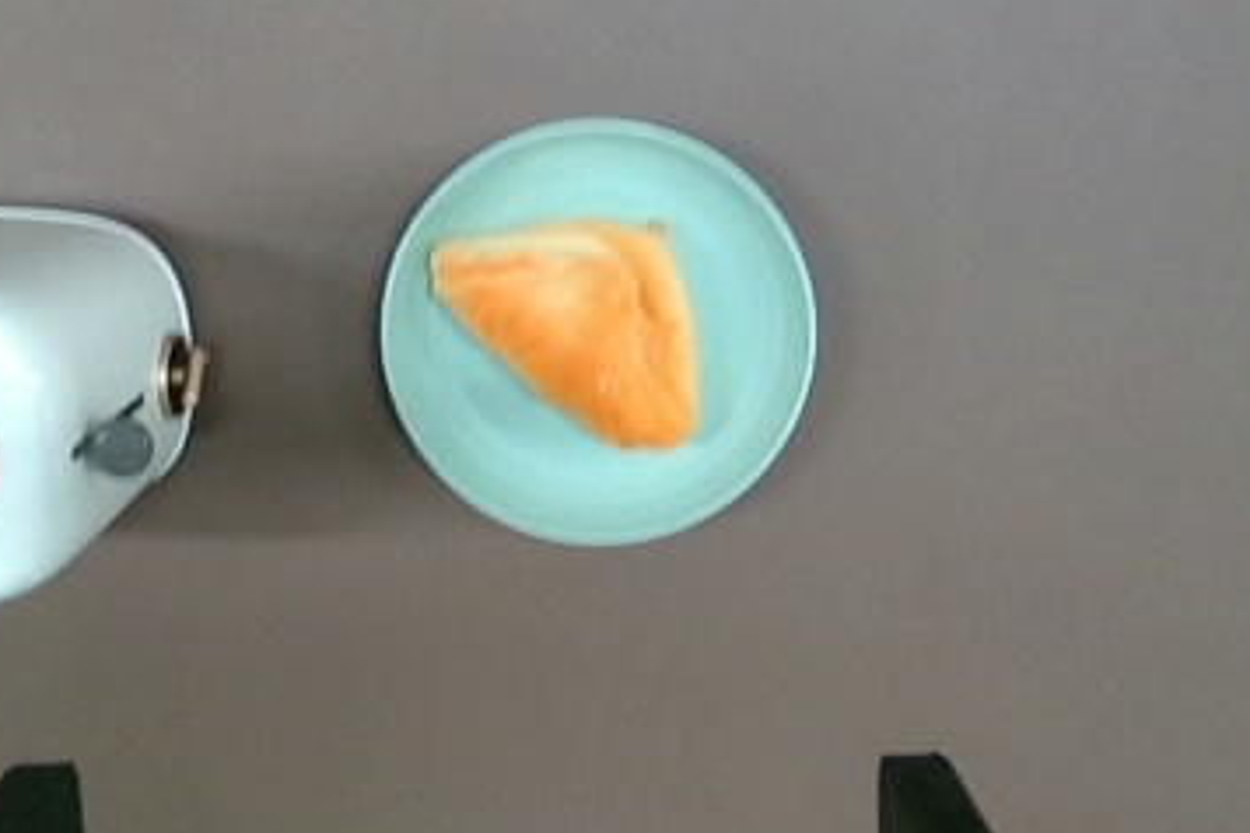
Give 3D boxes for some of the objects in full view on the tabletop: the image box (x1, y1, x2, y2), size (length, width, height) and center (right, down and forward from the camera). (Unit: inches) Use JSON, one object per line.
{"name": "light green plate", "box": [378, 119, 816, 546], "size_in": [7.7, 7.7, 0.8], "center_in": [-0.5, -1.5, 24.9]}

